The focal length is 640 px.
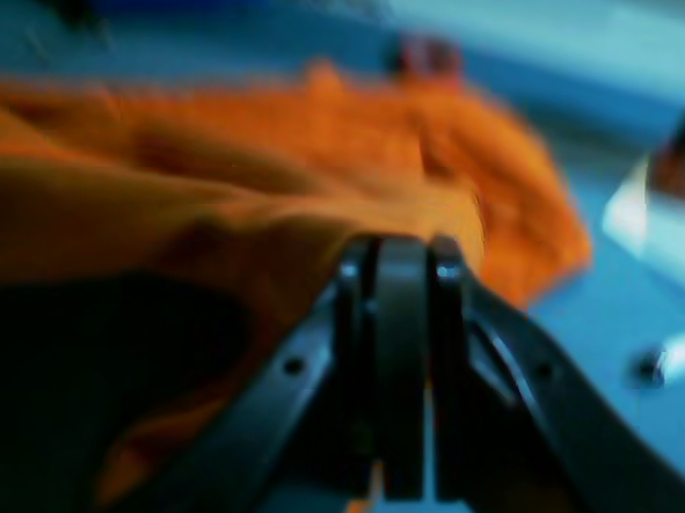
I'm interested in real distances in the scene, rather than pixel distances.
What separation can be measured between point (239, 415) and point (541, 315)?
29.5cm

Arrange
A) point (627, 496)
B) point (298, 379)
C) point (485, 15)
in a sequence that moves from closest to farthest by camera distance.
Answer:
point (627, 496) < point (298, 379) < point (485, 15)

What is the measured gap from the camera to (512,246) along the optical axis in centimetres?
33.4

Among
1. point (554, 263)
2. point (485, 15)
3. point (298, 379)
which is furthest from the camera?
point (485, 15)

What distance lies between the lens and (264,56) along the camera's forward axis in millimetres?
433

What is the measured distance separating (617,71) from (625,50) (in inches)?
1.15

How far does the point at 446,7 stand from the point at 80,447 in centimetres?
38.7

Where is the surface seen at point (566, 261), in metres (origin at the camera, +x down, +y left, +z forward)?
(0.003, -0.125, 0.343)

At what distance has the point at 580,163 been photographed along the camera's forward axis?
415 mm

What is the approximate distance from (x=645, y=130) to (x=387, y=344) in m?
0.418

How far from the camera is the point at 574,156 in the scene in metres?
0.417

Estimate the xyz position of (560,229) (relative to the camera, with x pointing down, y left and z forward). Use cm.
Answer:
(-1.5, -11.9, 33.7)

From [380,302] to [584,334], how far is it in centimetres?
28.3

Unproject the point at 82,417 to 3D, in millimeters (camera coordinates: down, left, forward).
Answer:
(73, 116, 300)

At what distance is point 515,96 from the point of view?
441 millimetres

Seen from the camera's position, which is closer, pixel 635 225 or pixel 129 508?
pixel 129 508

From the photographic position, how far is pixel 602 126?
436mm

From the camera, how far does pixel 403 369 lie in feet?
0.309

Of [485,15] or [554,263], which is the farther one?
[485,15]

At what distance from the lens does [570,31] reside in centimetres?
49.0

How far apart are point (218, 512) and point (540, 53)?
0.475 m

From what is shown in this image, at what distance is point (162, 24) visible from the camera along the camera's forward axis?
43.7 centimetres

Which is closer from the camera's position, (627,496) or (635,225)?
(627,496)
